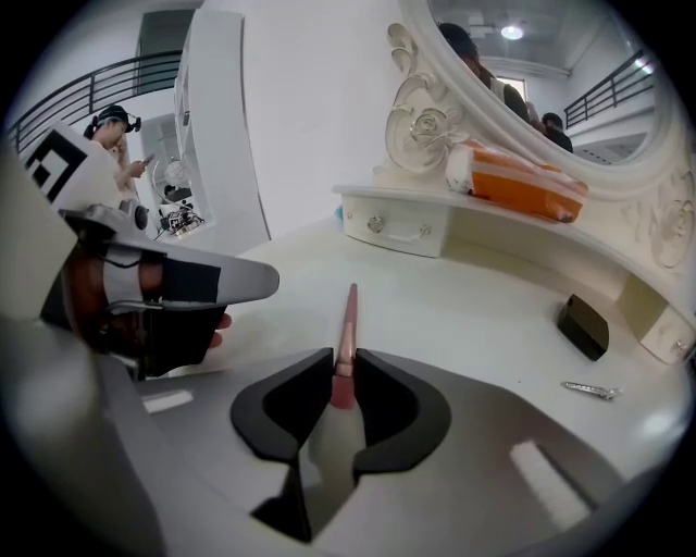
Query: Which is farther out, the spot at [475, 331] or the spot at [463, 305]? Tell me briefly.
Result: The spot at [463, 305], by depth.
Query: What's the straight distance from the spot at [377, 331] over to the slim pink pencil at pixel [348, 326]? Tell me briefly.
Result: Just about 25 millimeters.
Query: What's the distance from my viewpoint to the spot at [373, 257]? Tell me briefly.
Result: Approximately 229 millimeters.
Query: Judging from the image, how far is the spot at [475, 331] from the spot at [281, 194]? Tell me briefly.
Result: roughly 723 millimeters
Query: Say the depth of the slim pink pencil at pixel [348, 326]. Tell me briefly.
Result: I'd say 128 millimeters.
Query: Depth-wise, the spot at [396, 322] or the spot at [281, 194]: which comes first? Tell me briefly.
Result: I'd say the spot at [396, 322].
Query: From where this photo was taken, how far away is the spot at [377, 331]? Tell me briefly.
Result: 129 millimeters, roughly.
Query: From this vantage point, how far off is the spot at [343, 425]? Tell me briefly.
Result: It's 74 millimeters away.
